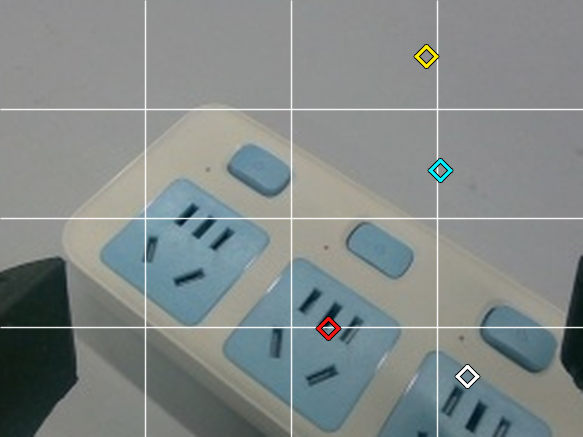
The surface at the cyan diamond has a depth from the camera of 19.9cm.
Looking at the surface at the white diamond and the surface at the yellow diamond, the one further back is the surface at the yellow diamond.
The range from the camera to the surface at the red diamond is 13.1cm.
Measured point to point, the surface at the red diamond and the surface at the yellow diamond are 14.9cm apart.
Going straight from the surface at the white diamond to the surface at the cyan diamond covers 9.2cm.
